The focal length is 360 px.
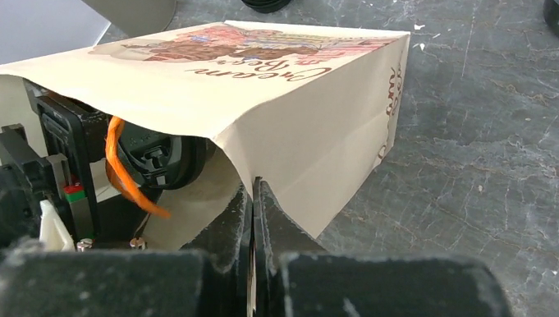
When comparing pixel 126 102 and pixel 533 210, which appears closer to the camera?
pixel 126 102

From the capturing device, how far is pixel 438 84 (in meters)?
0.366

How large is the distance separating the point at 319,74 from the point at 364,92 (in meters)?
0.058

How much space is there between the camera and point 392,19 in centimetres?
40.6

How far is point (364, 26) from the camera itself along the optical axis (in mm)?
418

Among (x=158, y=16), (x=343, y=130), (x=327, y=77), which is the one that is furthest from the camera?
(x=158, y=16)

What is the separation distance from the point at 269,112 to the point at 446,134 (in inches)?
10.59

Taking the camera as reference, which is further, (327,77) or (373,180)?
(373,180)

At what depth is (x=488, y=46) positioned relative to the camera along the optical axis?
0.357 m

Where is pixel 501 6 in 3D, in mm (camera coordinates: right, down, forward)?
(222, -153, 364)

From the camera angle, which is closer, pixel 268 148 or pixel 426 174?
pixel 268 148

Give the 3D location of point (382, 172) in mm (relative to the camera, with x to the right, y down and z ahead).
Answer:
(102, 14, 363)

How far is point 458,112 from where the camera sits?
352 millimetres

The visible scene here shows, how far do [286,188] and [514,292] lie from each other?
24.7cm

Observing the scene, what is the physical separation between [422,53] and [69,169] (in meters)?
0.355

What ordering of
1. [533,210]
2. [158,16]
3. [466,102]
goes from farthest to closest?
[158,16], [466,102], [533,210]

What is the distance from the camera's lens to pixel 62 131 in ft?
0.484

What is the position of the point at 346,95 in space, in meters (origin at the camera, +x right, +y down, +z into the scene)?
(0.036, -0.034, 0.195)

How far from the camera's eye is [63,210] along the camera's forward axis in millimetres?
152

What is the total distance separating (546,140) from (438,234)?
4.78 inches

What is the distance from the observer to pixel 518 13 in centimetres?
35.5

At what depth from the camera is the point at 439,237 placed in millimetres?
329
